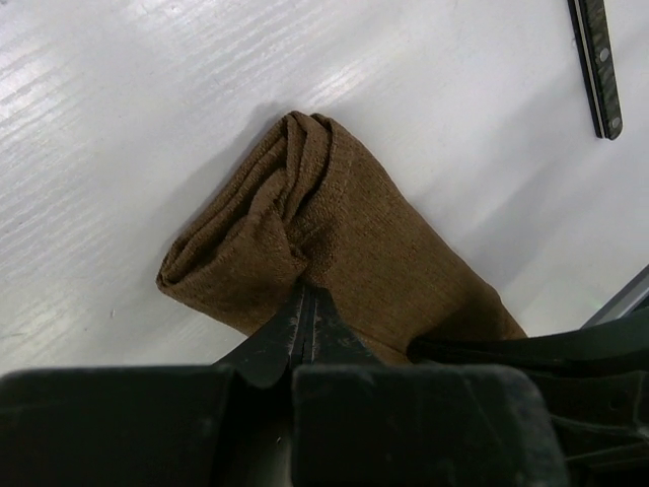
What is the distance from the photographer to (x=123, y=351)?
15.3 centimetres

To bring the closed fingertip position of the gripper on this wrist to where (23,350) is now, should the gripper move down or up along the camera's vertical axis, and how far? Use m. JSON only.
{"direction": "down", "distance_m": 0.019}

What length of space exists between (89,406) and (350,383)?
2.1 cm

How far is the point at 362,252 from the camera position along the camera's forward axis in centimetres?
16.4

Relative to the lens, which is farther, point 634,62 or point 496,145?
point 634,62

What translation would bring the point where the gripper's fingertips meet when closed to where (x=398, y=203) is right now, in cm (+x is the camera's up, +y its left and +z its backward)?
(3.5, -3.5, -1.3)

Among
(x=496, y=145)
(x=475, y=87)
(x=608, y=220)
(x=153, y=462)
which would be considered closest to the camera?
(x=153, y=462)

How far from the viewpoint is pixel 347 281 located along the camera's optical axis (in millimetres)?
167

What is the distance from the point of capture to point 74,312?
0.139 m

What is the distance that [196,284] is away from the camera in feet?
0.457

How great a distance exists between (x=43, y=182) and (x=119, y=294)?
0.150 feet

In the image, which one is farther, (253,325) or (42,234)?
(253,325)

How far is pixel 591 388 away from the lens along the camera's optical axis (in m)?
0.139

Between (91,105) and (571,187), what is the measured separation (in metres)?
0.260

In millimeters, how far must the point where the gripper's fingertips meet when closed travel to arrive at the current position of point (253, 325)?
27

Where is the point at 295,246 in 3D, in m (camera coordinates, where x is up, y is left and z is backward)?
(0.001, 0.012, -0.153)

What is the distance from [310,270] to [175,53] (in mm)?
87

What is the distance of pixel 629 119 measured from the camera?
0.248m

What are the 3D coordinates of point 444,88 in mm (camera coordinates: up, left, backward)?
(71, -52, -174)

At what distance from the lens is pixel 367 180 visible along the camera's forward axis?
0.153 meters

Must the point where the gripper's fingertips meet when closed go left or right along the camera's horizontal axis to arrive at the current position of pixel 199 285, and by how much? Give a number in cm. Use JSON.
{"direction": "left", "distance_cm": 3.9}

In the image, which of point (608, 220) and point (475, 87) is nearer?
point (475, 87)

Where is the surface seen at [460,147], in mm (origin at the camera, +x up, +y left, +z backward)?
(49, -65, -192)

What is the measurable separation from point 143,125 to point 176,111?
0.038 feet

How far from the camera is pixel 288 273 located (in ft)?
0.483

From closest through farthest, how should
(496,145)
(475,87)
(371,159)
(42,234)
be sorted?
(42,234) < (371,159) < (475,87) < (496,145)

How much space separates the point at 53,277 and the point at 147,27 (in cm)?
8.6
